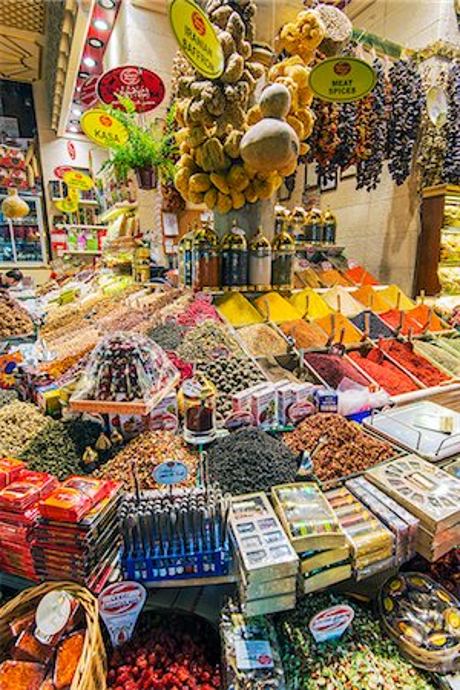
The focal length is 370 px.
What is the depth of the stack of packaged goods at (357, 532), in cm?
118.0
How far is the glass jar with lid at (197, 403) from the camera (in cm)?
155.1
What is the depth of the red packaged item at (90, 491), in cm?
117.6
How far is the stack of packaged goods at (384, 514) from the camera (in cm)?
124.9
